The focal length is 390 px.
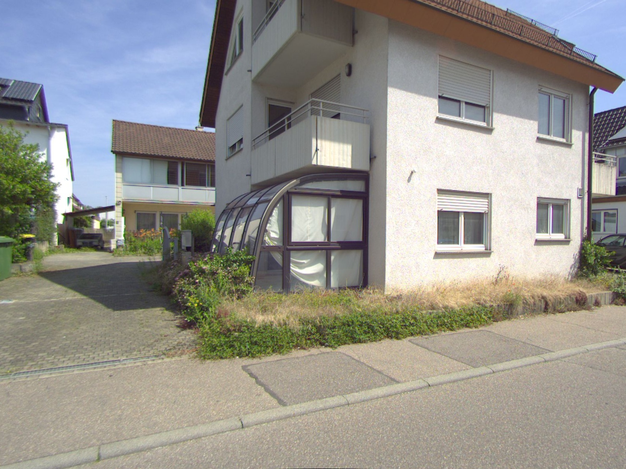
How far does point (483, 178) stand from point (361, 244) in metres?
3.31

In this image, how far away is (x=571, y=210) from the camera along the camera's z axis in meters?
10.2

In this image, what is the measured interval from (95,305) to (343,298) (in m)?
4.44

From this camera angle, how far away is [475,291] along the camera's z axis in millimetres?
7248

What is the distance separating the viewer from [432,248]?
7925 mm

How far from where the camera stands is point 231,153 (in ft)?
39.6

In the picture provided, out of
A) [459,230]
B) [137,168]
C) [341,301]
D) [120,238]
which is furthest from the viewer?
[137,168]

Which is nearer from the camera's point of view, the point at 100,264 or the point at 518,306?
the point at 518,306

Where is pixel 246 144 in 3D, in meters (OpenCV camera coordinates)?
(-1.80, -2.35, 10.55)

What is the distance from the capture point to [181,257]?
25.9 feet

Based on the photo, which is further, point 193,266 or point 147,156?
point 147,156

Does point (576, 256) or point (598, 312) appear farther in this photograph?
point (576, 256)

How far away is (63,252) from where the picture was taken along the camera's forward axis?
17854 millimetres

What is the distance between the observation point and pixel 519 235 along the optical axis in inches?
362

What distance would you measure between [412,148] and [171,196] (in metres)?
19.5

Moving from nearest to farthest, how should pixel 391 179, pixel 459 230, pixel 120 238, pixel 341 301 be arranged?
pixel 341 301 → pixel 391 179 → pixel 459 230 → pixel 120 238

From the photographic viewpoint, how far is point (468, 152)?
8.40 metres

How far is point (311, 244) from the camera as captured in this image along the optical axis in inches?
286

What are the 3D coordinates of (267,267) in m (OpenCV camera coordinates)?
(-1.27, 0.89, 10.89)

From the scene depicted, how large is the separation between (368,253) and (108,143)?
1995 centimetres

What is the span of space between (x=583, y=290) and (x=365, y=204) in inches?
208

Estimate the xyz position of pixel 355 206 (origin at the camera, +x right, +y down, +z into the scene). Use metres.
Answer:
(0.87, -0.54, 7.87)

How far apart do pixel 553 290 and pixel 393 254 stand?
11.9ft
